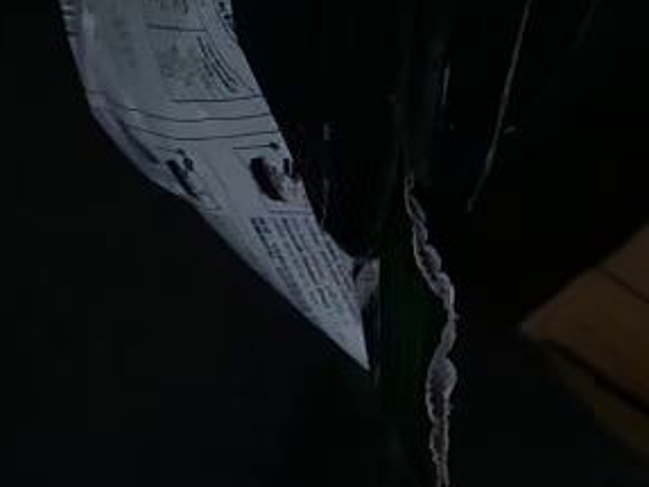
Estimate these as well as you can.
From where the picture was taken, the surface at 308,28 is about 8 centimetres away.
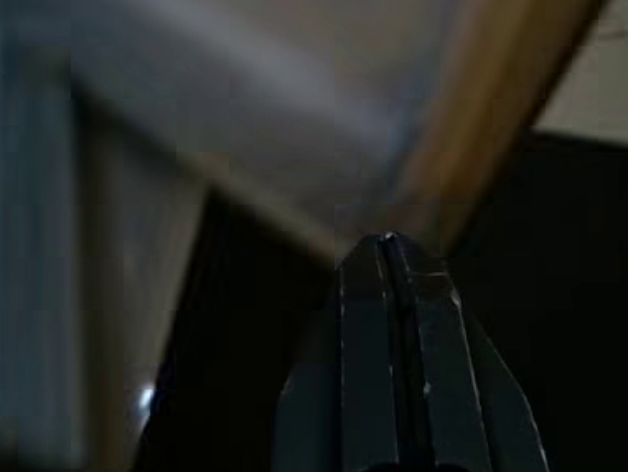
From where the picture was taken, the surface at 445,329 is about 8 centimetres away.
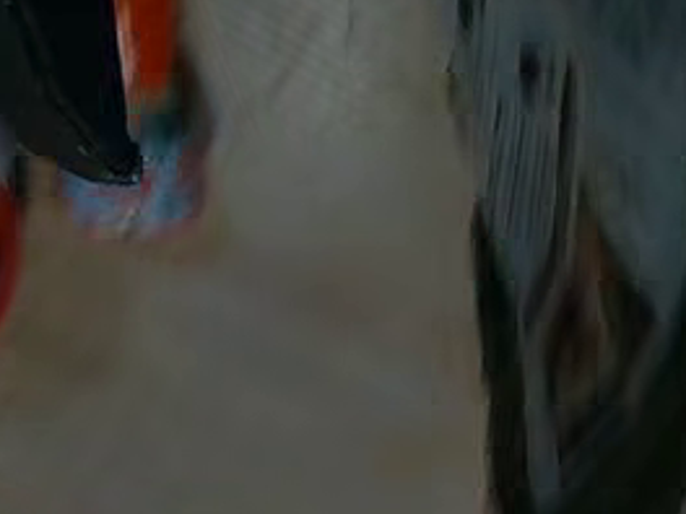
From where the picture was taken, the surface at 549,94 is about 16 centimetres away.
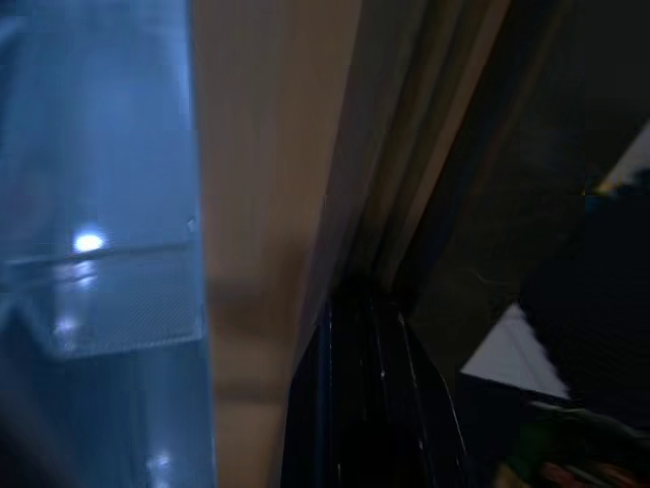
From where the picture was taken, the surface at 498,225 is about 8 centimetres away.
